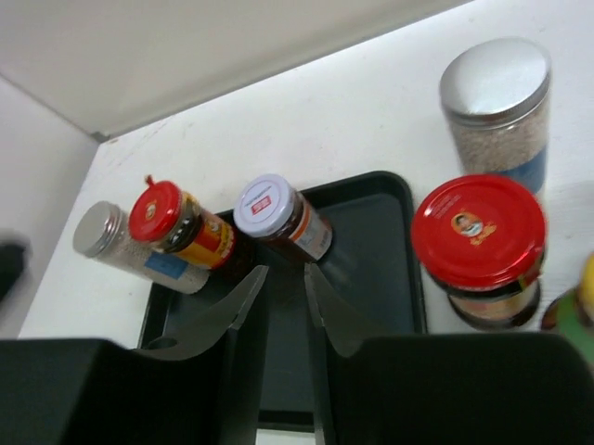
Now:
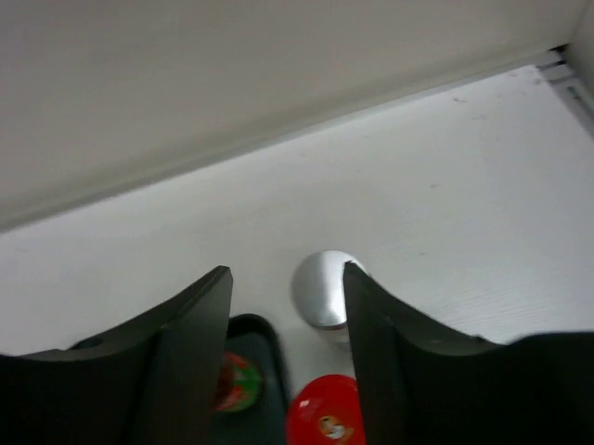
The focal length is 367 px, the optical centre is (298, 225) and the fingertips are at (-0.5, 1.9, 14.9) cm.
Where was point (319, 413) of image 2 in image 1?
[452, 211]
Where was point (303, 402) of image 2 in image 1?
[428, 210]
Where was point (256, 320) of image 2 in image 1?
[386, 176]
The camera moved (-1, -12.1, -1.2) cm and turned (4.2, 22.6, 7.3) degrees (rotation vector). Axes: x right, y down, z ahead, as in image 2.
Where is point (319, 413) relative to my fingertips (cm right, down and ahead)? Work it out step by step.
Match in image 1: (452, 211)
Lens distortion: small
With the camera's turn undone = (452, 211) rotated by (-4.2, -22.6, -7.3) degrees = (298, 229)
Disparity in y = 229 - 413 = -184 px
Pixels from centre = 229 - 225 = 4 px
Depth = (focal length * move down - pixels from centre * move ahead) / disparity = (367 * (-12.1) - 4 * (-1.2)) / (-184) = (-4440.7 - (-4.8)) / (-184) = -4435.9 / (-184) = 24.1 cm
Right of the camera ~ 1.4 cm
Down from the camera ~ 12.5 cm
From the fingertips = (right, down, depth) - fingertips = (1.4, 12.5, 24.1) - (-0.5, 1.9, 14.9) = (1.9, 10.6, 9.2) cm
Between the fingers? no
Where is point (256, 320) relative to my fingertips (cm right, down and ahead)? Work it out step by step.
Match in image 1: (386, 176)
Lens distortion: small
With the camera's turn undone = (386, 176) rotated by (-4.2, -22.6, -7.3) degrees = (234, 203)
Disparity in y = 203 - 320 = -117 px
Pixels from centre = 203 - 225 = -22 px
Depth = (focal length * move down - pixels from centre * move ahead) / disparity = (367 * (-12.1) - (-22) * (-1.2)) / (-117) = (-4440.7 - 26.4) / (-117) = -4467.1 / (-117) = 38.2 cm
Right of the camera = (x - centre x) * depth / focal length = (256 - 298) * 38.2 / 367 = -4.4 cm
Down from the camera = (y - centre y) * depth / focal length = (320 - 225) * 38.2 / 367 = 9.9 cm
From the fingertips = (right, down, depth) - fingertips = (-4.4, 9.9, 38.2) - (-0.5, 1.9, 14.9) = (-3.9, 8.0, 23.3) cm
Between the fingers? no
